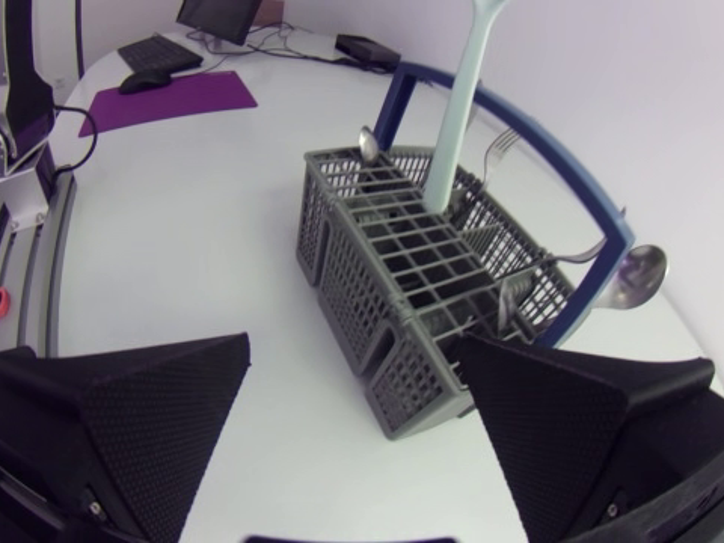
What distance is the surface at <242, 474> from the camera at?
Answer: It's roughly 20 cm from the lens.
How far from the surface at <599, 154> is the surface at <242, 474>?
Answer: Somewhere around 79 cm.
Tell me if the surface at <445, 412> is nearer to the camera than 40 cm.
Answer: yes
